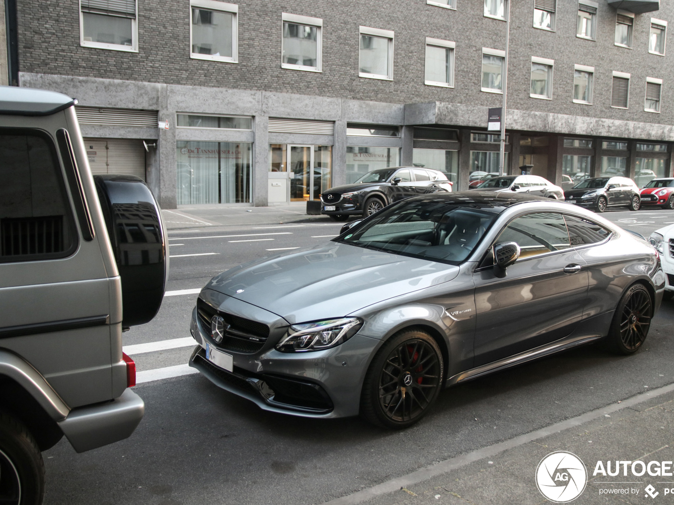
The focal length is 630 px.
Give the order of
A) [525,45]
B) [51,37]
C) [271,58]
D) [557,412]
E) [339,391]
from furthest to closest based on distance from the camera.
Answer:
[525,45] → [271,58] → [51,37] → [557,412] → [339,391]

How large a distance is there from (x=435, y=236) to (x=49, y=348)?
3.06 m

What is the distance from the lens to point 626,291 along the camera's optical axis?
5.56 m

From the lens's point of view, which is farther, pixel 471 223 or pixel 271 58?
pixel 271 58

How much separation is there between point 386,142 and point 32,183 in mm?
24426

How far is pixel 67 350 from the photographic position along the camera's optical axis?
9.15ft

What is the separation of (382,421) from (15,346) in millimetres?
2217

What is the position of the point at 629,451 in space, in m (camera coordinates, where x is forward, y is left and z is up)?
(3.78, -1.78, -1.21)

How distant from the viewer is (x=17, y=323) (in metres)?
2.64

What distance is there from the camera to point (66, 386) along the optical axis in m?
2.80

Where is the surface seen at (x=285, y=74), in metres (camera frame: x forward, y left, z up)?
(23.27, 1.93, 6.64)

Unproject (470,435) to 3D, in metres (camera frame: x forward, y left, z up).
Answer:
(4.06, -0.87, -1.20)

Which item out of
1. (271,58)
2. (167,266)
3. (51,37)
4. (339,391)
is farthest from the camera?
(271,58)

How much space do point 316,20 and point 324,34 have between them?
0.61 metres

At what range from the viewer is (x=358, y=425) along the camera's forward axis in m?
4.19

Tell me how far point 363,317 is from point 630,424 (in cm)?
200

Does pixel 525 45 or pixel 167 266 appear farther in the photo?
pixel 525 45

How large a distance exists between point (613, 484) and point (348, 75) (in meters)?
23.0

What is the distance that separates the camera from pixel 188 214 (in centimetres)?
2024

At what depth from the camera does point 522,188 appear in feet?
71.5

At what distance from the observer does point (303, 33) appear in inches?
930

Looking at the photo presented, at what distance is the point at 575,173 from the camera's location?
113 ft

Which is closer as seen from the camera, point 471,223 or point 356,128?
point 471,223
